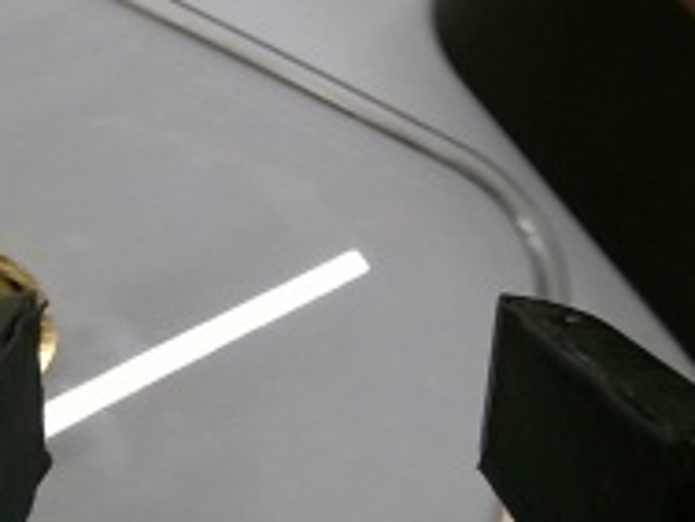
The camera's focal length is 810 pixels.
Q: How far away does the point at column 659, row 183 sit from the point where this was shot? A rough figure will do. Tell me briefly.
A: Close to 22 centimeters.
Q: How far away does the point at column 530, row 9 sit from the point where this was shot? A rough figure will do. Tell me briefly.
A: Close to 23 centimeters.
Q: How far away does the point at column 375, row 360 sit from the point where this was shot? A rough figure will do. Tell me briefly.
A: Close to 20 centimeters.
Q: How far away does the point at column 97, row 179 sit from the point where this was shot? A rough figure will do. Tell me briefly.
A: Close to 20 centimeters.
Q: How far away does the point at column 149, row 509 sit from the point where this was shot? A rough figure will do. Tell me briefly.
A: Close to 16 centimeters.
